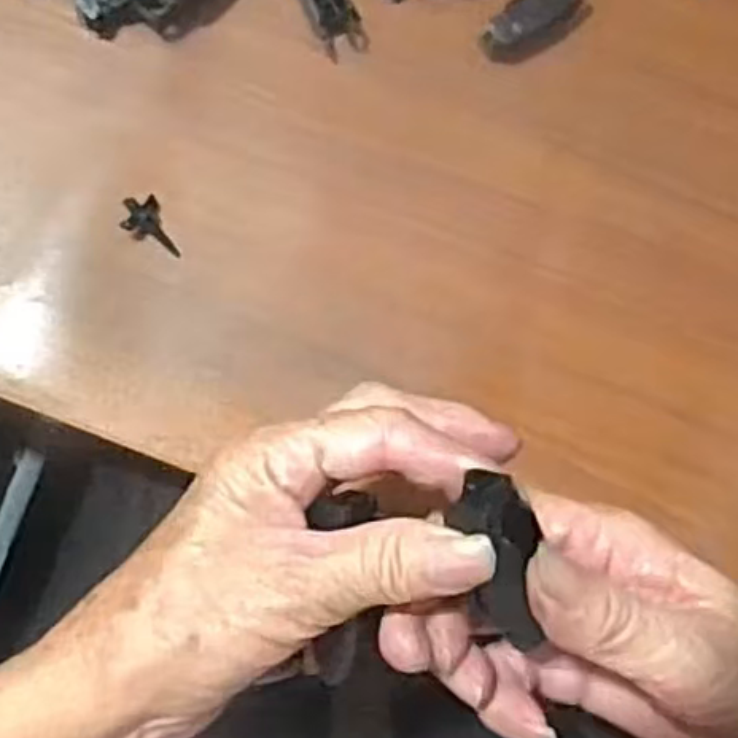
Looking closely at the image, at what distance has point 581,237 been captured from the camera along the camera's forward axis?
16.97 inches

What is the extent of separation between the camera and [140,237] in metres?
0.397

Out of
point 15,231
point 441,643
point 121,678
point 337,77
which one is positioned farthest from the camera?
point 337,77

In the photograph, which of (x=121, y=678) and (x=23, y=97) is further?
(x=23, y=97)

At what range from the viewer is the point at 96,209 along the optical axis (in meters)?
0.396

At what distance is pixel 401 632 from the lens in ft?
0.952

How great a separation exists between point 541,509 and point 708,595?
0.050m

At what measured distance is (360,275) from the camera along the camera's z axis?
41.5cm

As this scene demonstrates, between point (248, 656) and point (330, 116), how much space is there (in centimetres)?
24.5

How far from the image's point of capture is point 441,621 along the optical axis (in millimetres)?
303

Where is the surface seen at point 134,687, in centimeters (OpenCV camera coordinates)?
(-6.0, 8.2, 25.6)

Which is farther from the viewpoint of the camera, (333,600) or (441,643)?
(441,643)

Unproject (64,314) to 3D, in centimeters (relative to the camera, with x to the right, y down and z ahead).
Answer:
(-11.9, -2.1, 38.8)

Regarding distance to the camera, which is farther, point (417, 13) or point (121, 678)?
point (417, 13)

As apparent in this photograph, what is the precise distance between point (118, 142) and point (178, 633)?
0.221 m

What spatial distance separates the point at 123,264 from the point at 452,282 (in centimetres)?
13.3

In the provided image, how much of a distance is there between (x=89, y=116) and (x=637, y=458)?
26.3cm

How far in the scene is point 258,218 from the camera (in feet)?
1.351

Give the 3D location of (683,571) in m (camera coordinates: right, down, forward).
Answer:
(0.087, 0.056, 0.290)

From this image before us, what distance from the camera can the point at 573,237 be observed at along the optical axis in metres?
0.430

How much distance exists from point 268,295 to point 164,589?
0.562ft

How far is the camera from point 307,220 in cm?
41.6

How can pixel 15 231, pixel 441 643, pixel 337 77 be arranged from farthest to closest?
pixel 337 77, pixel 15 231, pixel 441 643
